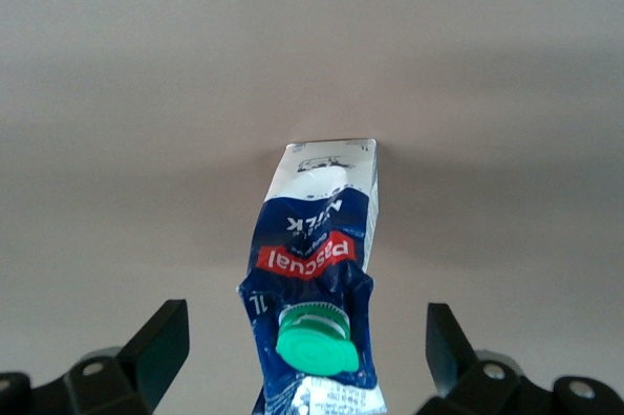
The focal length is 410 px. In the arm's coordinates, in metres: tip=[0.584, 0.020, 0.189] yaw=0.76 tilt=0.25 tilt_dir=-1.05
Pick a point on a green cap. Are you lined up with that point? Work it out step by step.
Green cap: pixel (316, 346)
Spot straight below the gripper: (311, 312)
Gap right in the image ≈ 0.002 m
Gap up in the image ≈ -0.011 m
Image right, in the arm's axes = (cos(yaw), sin(yaw)) = (cos(0.76), sin(0.76)) = (0.725, 0.689)
Image up, in the arm's axes = (-sin(yaw), cos(yaw)) = (-0.689, 0.725)
Move = gap right × image right + gap up × image up = 0.002 × (0.725, 0.689) + (-0.011) × (-0.689, 0.725) = (0.009, -0.007) m
Goal = tip + move = (0.584, 0.020) + (0.009, -0.007) = (0.593, 0.013) m
Distance to move = √(0.009² + (-0.007)²) = 0.011 m
Lined up (within 0.02 m)? 0.011 < 0.02, so yes
